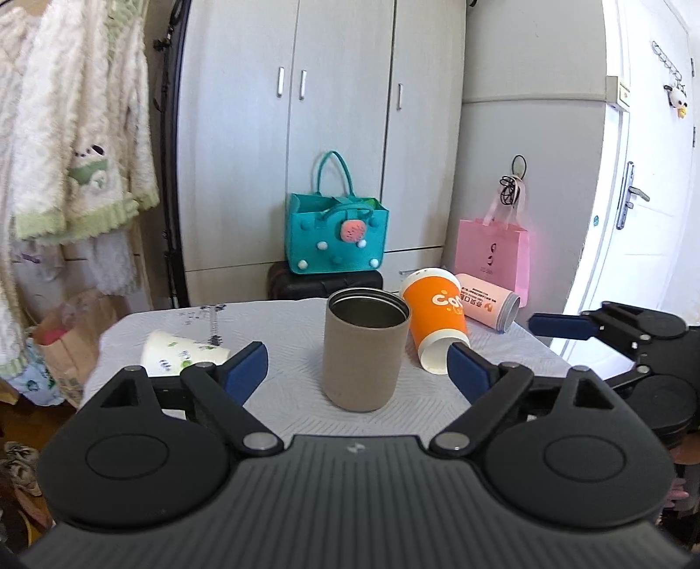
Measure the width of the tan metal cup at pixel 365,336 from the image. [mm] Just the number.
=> 70
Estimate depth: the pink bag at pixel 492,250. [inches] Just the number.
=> 40.4
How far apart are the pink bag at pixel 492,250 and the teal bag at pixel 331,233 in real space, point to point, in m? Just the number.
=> 0.542
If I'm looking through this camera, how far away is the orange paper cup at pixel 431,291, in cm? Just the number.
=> 40.0
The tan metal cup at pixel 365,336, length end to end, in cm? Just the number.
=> 11.7
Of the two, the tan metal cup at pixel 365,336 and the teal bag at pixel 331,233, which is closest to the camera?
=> tan metal cup
